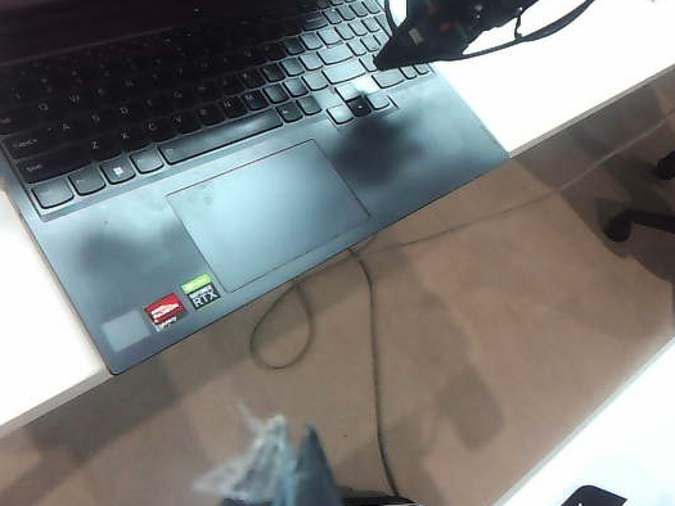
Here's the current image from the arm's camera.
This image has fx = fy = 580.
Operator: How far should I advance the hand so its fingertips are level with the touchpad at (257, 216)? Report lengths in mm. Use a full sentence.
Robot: To be level with the touchpad at (257, 216), the gripper must still advance 271 mm.
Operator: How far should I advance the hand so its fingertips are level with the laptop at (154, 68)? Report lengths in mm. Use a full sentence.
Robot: To be level with the laptop at (154, 68), the gripper must still advance 347 mm.
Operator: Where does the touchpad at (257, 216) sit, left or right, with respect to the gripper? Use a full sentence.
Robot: In the photo, the touchpad at (257, 216) is found to the left of the gripper.
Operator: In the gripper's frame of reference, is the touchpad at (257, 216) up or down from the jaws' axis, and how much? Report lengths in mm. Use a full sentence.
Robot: The gripper's vertical error to the touchpad at (257, 216), expressed in its own frame, is 110 mm down.
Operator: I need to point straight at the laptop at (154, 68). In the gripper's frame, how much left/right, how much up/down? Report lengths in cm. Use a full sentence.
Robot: The sideways and vertical offset from the gripper's axis to the laptop at (154, 68) is 13.1 cm to the left and 3.3 cm down.
